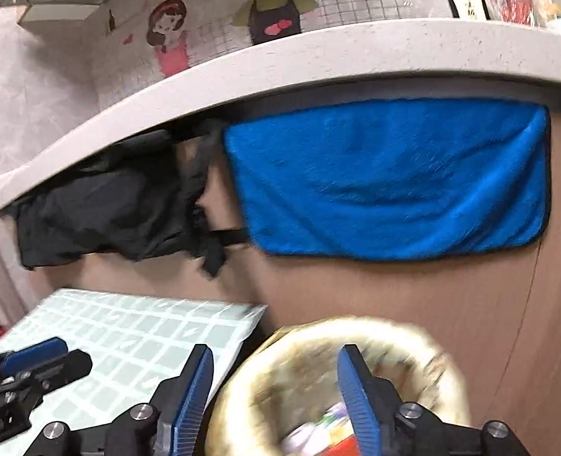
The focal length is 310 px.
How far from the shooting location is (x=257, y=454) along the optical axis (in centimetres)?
20.7

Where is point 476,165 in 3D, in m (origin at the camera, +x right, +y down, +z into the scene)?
(0.192, -0.068, 0.257)

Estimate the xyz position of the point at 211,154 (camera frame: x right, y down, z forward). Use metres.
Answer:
(-0.077, -0.085, 0.337)

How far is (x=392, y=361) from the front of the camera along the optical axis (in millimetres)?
320

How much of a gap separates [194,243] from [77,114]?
1.110 meters

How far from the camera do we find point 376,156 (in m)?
0.294

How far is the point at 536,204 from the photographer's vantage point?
24.1 cm

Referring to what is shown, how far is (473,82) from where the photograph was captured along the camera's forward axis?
235 millimetres

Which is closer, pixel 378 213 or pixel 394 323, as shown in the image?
pixel 378 213

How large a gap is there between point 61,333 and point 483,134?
0.718 m

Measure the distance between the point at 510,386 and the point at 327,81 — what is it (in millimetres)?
485

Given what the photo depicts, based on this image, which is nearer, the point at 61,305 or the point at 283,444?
the point at 283,444

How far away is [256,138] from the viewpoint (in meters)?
0.333

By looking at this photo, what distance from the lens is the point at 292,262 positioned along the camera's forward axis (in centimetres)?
38.9

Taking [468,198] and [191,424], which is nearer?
[191,424]

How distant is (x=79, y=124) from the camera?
103.8 centimetres

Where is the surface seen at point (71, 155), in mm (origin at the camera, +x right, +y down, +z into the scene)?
(-357, -138, 437)

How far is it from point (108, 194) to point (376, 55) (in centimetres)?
41.2

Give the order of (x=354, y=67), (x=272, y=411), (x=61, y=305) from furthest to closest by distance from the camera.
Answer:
(x=61, y=305) > (x=272, y=411) > (x=354, y=67)

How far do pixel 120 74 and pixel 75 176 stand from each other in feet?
2.681

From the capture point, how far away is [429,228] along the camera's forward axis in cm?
30.0

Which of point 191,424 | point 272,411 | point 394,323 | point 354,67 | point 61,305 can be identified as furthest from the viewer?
point 61,305

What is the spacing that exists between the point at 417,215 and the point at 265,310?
0.827 feet
